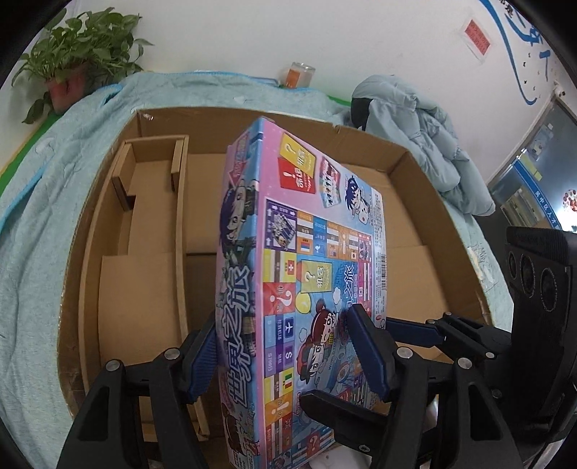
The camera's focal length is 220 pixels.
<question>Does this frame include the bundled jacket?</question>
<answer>yes</answer>
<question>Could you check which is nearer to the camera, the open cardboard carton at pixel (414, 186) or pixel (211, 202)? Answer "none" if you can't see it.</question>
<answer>pixel (211, 202)</answer>
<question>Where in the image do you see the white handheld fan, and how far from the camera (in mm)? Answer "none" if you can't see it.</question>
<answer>none</answer>
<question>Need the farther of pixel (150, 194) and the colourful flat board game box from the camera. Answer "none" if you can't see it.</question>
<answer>pixel (150, 194)</answer>
